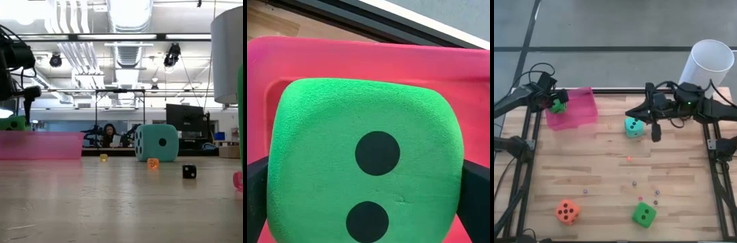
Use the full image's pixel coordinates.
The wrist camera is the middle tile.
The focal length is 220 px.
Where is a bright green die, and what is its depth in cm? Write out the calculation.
Pixel: (364, 168)
Opposite edges: (269, 160), (461, 160)
Span in the image = 461 - 269 = 192 px
Actual span: about 7.4 cm
Distance from the camera = focal length * actual span / span in the image = 220 * 7.4 / 192 = 8.5 cm
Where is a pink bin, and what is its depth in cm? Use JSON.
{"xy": [394, 67], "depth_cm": 18.2}
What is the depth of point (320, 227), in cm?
8.3
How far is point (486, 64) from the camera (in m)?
0.180
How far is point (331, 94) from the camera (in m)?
0.079
